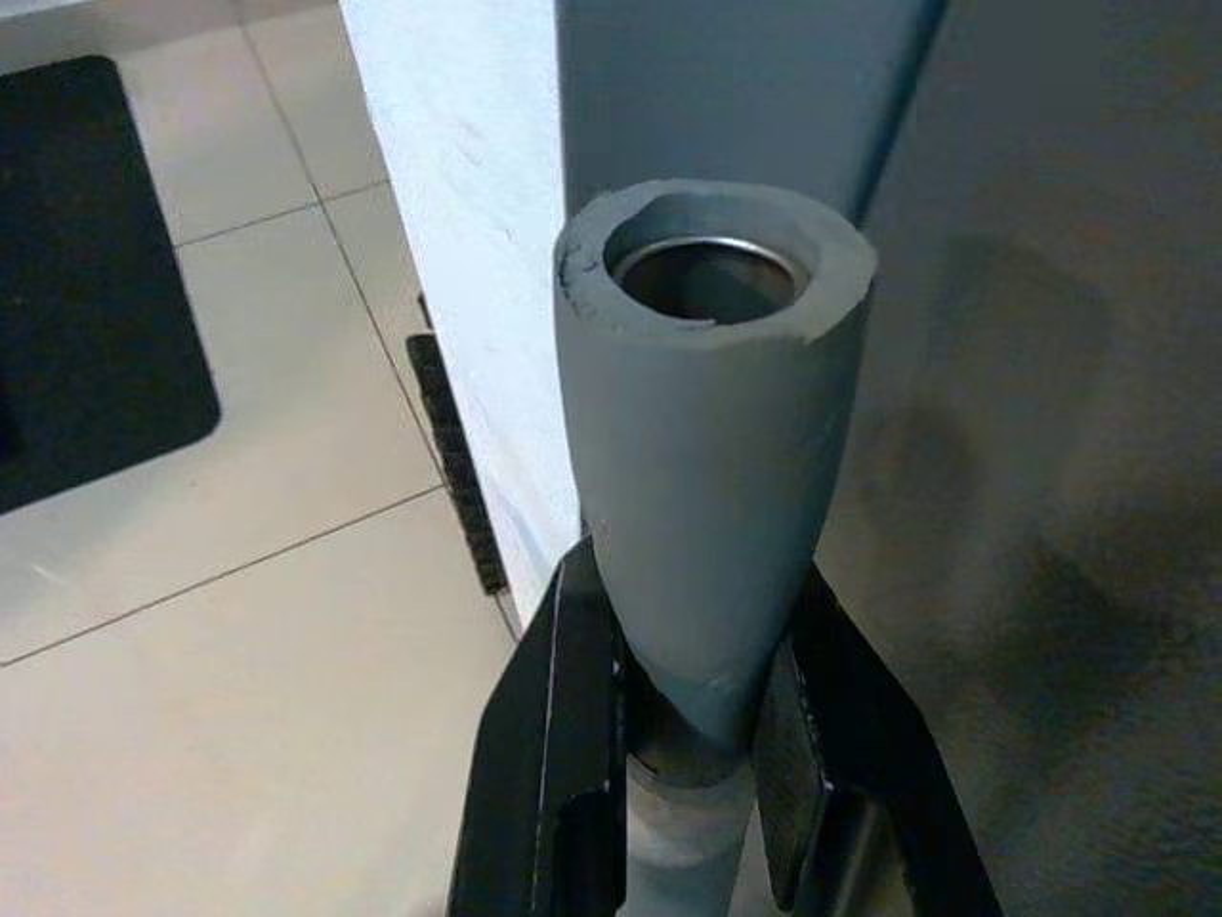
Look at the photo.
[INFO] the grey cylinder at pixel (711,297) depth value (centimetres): 6.8
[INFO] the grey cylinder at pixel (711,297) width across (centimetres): 2.2
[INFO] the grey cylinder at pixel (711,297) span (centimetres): 4.5
